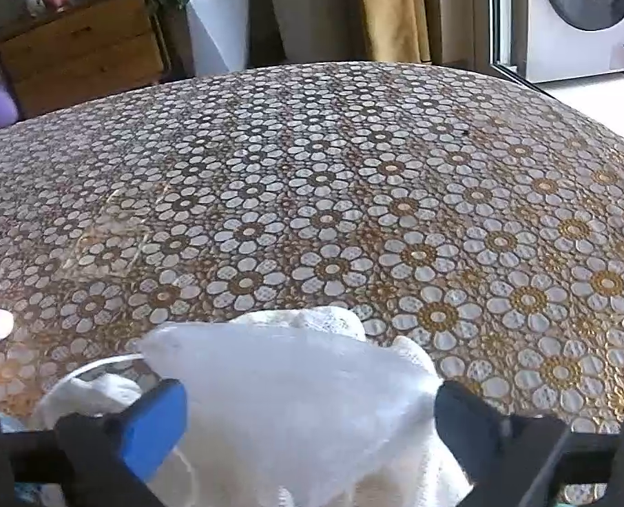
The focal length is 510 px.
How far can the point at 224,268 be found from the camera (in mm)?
300

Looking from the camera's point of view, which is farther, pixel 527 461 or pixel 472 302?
pixel 472 302

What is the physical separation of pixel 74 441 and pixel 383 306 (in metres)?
0.197

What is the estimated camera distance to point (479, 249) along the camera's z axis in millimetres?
280

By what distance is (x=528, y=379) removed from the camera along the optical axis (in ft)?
0.694

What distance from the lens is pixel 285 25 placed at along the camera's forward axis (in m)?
1.614

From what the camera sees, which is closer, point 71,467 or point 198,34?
point 71,467

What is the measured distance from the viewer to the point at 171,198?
367 millimetres

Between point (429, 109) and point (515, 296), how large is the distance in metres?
0.219

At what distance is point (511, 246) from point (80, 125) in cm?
46.1

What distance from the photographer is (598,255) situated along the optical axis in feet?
0.857

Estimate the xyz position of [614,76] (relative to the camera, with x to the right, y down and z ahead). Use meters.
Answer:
(1.132, -0.672, 1.605)

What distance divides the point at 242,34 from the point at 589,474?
5.756 ft

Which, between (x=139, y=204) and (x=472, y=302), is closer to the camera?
(x=472, y=302)

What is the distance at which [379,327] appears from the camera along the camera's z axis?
249 mm

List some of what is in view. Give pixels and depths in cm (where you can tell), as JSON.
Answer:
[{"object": "flimsy mesh bag", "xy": [295, 392]}, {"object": "table", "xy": [391, 186], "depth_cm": 33.7}]

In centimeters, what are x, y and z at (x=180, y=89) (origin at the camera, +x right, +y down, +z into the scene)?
(-14.4, -18.0, 53.1)

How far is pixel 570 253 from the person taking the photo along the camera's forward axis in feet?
0.874
